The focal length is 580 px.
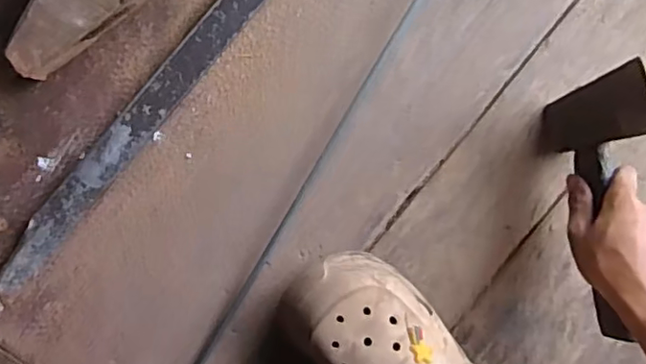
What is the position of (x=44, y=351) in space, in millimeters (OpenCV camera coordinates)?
(-265, 161, 531)

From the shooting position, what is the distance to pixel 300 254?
57.3cm

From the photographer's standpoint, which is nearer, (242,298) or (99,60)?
(99,60)

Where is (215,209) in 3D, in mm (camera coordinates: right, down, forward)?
(-106, 27, 550)

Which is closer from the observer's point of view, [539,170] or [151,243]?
[151,243]

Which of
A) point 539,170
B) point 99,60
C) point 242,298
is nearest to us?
point 99,60

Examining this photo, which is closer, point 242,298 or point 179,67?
point 179,67

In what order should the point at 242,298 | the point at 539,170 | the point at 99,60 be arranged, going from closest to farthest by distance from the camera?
1. the point at 99,60
2. the point at 242,298
3. the point at 539,170

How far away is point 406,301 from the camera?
53.9cm

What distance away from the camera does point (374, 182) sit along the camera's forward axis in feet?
1.905

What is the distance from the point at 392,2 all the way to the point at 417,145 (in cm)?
14.4

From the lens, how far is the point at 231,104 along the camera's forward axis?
543 millimetres

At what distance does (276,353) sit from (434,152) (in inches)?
10.12

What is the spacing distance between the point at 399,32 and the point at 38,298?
423 mm

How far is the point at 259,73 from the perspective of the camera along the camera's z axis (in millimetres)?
545

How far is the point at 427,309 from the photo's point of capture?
55.6 cm

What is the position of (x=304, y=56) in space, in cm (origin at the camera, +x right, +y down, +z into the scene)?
(-2.0, -12.1, 55.3)

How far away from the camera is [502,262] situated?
0.631 meters

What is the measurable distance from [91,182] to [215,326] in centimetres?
18.3

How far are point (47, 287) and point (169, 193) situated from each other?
14.2 centimetres

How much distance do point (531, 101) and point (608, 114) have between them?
0.080m

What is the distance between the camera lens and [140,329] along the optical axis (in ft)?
1.803

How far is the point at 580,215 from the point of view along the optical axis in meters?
0.561
